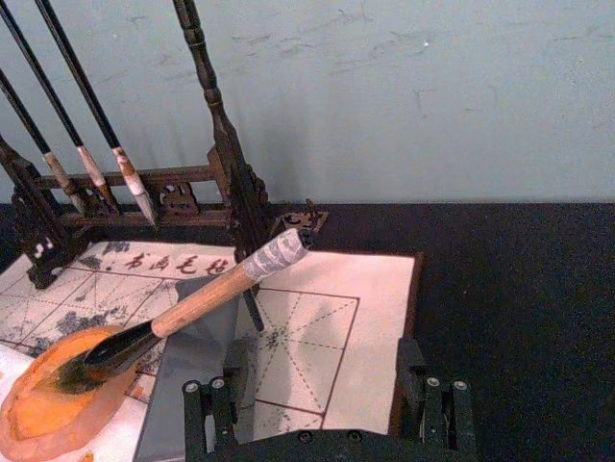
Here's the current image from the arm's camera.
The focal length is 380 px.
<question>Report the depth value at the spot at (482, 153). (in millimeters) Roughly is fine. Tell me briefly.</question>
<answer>351 millimeters from the camera.</answer>
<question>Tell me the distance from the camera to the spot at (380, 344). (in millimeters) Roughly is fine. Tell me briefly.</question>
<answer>Its depth is about 266 millimeters.</answer>
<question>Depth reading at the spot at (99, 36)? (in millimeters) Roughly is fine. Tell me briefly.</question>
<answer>About 403 millimeters.</answer>
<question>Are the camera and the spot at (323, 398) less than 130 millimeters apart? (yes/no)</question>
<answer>no</answer>
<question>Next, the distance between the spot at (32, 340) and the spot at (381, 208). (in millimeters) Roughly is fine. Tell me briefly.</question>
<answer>roughly 361 millimeters</answer>
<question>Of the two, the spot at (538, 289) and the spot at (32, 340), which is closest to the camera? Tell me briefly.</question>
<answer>The nearer one is the spot at (538, 289).</answer>
